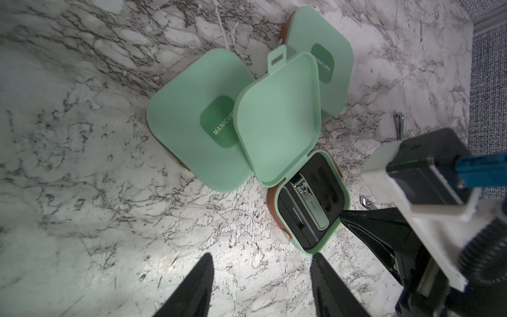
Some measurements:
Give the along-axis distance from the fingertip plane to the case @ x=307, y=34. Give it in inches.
7.4 in

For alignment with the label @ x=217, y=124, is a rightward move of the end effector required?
no

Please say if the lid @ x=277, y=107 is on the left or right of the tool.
right

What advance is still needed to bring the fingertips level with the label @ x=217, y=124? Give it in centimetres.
9.8 cm

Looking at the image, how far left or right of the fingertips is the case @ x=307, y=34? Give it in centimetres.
right by 5.8 cm

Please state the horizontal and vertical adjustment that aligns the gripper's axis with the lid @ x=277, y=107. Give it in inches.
right by 0.7 in, then up by 2.2 in

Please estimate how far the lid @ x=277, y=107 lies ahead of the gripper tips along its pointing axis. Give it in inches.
4.2 in

